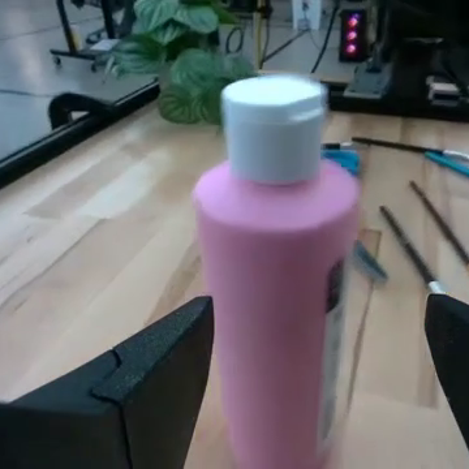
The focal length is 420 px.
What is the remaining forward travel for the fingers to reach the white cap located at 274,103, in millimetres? about 11 millimetres
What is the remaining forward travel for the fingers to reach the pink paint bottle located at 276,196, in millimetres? about 13 millimetres
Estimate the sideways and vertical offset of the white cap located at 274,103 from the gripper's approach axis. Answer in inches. left 0.5 inches, up 2.0 inches
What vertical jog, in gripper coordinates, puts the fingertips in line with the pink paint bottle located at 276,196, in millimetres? up 28 millimetres
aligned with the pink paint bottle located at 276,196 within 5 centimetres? yep
